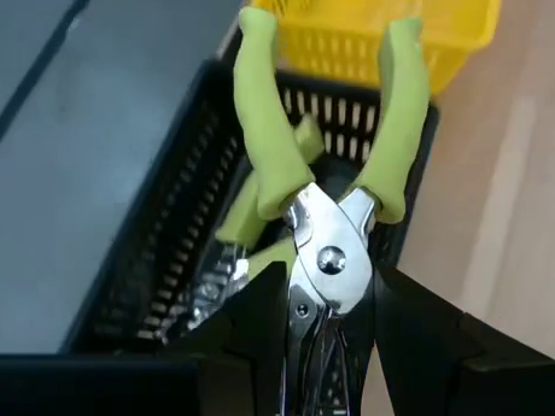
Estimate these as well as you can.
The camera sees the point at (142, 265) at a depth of 176 mm.
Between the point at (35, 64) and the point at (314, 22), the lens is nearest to the point at (314, 22).
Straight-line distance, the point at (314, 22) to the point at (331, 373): 163 mm.
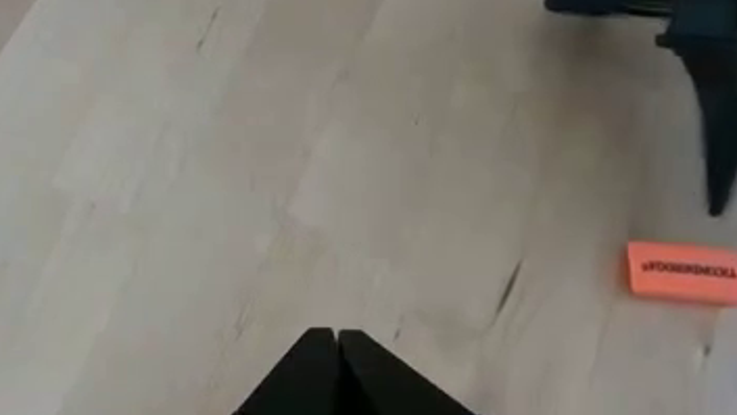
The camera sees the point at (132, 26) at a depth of 297 mm.
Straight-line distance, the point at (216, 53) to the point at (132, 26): 40 mm.
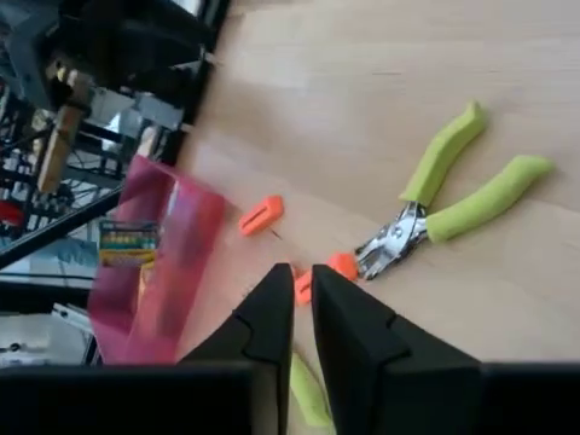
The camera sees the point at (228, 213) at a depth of 454 mm.
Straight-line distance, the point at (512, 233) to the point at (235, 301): 272 mm.
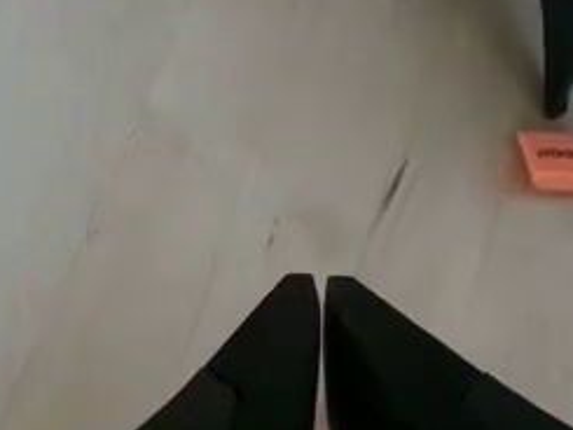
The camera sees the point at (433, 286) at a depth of 295 mm.
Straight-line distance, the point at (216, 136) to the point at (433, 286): 101 mm.
